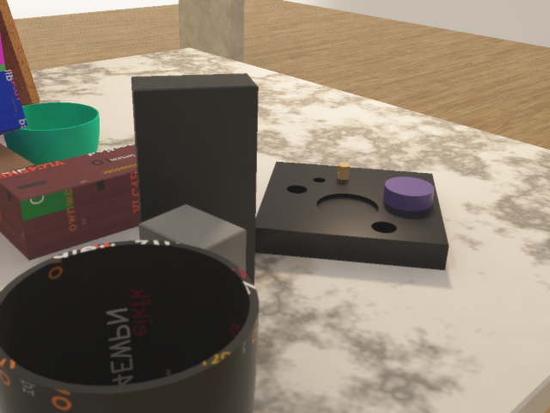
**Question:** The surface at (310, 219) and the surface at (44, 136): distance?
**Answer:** 29 centimeters

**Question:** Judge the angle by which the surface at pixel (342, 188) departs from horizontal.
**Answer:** 0°

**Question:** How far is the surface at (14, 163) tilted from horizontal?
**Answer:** 0°

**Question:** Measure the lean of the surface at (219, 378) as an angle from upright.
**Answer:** 0°

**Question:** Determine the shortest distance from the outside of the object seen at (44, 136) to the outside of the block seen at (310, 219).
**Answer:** 19 centimeters

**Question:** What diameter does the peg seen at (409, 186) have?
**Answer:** 4 centimeters

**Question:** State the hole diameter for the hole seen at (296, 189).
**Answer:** 2 centimeters

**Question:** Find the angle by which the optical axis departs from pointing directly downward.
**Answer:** 65°

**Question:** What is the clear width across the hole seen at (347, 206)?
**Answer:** 5 centimeters

